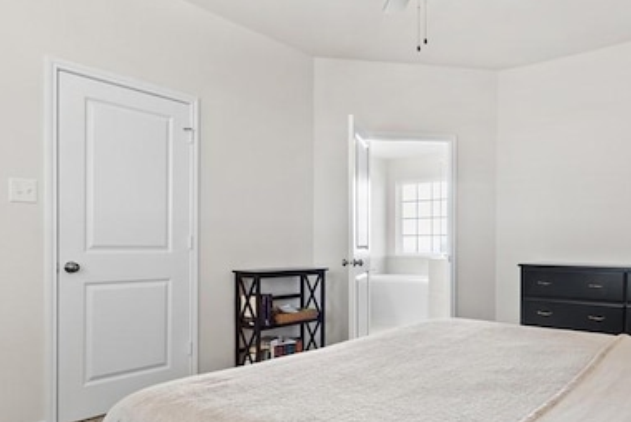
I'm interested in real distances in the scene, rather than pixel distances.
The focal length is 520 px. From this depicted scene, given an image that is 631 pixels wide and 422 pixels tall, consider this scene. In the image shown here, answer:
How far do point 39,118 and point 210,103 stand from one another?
113 centimetres

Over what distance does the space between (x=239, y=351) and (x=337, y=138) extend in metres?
1.92

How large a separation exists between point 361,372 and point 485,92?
148 inches

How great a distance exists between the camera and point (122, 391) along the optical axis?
3.19m

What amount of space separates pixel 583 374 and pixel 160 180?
9.12 ft

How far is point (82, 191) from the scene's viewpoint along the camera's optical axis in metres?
3.09

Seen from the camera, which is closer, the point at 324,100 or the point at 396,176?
the point at 324,100

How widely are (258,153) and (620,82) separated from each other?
9.41 ft

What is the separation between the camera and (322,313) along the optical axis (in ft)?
13.2

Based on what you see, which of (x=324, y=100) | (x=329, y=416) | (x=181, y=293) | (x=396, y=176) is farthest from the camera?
(x=396, y=176)

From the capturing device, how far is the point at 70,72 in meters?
3.09

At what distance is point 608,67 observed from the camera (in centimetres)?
397

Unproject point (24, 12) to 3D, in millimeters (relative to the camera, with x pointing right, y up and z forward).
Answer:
(-1446, 985, 2943)

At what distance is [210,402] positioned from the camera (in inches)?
48.7

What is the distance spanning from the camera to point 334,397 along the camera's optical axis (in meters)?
1.26

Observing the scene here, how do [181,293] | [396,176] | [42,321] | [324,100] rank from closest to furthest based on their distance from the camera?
[42,321] → [181,293] → [324,100] → [396,176]

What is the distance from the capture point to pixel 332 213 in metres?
4.45

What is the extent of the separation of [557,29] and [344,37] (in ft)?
5.14

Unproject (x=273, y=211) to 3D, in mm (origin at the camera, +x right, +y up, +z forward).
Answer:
(-311, -19, 4154)

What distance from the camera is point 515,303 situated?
4348 millimetres

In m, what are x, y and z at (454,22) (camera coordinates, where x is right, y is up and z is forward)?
(1.00, 1.33, 3.71)

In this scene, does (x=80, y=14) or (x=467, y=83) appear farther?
(x=467, y=83)
